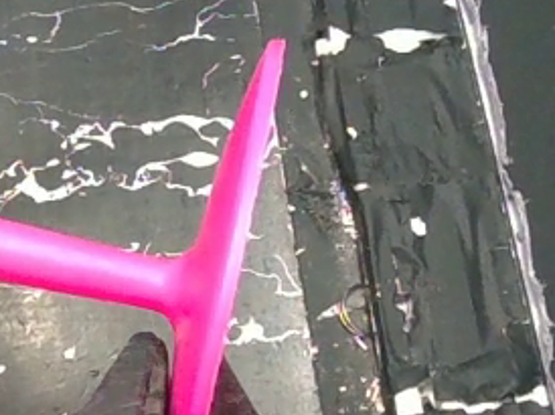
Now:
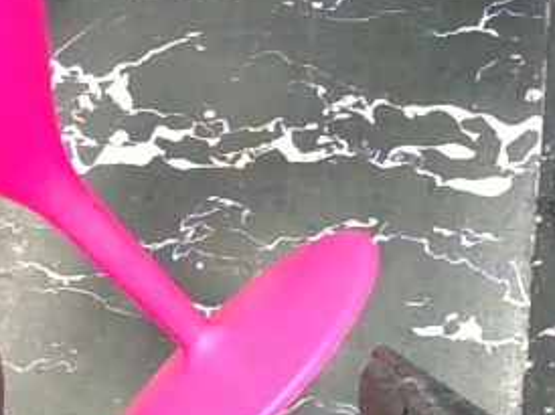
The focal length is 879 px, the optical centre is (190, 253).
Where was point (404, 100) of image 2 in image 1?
[138, 118]
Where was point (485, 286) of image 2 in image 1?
[256, 285]
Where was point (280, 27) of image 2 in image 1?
out of view
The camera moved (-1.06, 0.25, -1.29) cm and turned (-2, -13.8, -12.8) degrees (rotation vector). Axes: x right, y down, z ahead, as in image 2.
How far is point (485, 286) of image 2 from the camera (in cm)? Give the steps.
Match in image 1: (256, 285)
Lens distortion: small
Without the rotation = (256, 285) rotated by (2, 13.8, 12.8) degrees = (469, 294)
Shift in x = 469 − 485 = -16 px
Pixels from centre = 469 − 190 = 279 px
Depth = (focal length × move right − pixels from centre × move ahead) ÷ shift = (879 × (-1.06) − 279 × (-1.29)) ÷ (-16) = (-931.74 − (-359.91)) ÷ (-16) = -571.83 ÷ (-16) = 35.7 cm
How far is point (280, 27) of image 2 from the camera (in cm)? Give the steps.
Match in image 1: out of view, so can't triangulate
Depth by eye ≈ 41.1 cm
